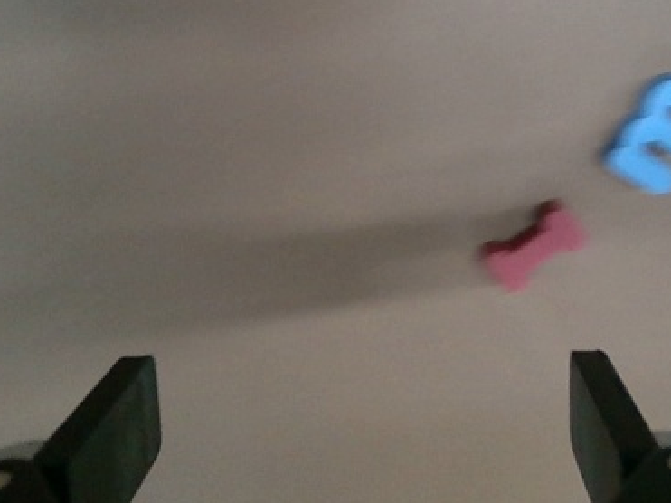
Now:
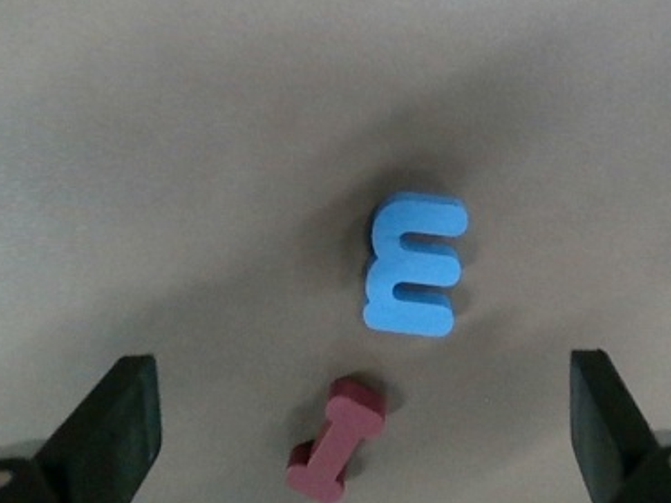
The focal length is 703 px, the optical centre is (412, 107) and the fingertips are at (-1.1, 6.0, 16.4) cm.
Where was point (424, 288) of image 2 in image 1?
[664, 153]
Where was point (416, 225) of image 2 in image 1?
out of view
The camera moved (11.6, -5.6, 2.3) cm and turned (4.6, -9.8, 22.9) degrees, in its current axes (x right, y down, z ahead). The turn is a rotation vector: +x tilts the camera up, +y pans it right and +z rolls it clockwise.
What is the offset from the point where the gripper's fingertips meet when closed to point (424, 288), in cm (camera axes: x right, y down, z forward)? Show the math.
Same point in image 1: (664, 153)
Lens distortion: small
Without the rotation = (664, 153) rotated by (-4.6, 9.8, -22.9) degrees = (817, 79)
Parallax in x = 817 − 424 = 393 px
Pixels from centre = 817 − 412 = 405 px
Depth = (focal length × move right − pixels from centre × move ahead) / parallax = (703 × 11.6 − 405 × 2.3) / 393 = (8154.8 − 931.5) / 393 = 7223.3 / 393 = 18.4 cm
Right of the camera = (x − centre x) × depth / focal length = (424 − 412) × 18.4 / 703 = 0.3 cm
Down from the camera = (y − centre y) × depth / focal length = (288 − 107) × 18.4 / 703 = 4.7 cm
Offset = (right, down, depth) − fingertips = (0.3, 4.7, 18.4) − (-1.1, 6.0, 16.4) = (1.4, -1.3, 2.0) cm
Between the fingers? no
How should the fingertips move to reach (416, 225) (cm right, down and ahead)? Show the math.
Same point in image 1: out of view, so can't triangulate
Depth ≈ 17.9 cm
Right of the camera = (x − centre x) × depth / focal length = (416 − 412) × 17.9 / 703 = 0.1 cm
Down from the camera = (y − centre y) × depth / focal length = (225 − 107) × 17.9 / 703 = 3.0 cm
Offset = (right, down, depth) − fingertips = (0.1, 3.0, 17.9) − (-1.1, 6.0, 16.4) = (1.2, -3.0, 1.5) cm
Between the fingers? no
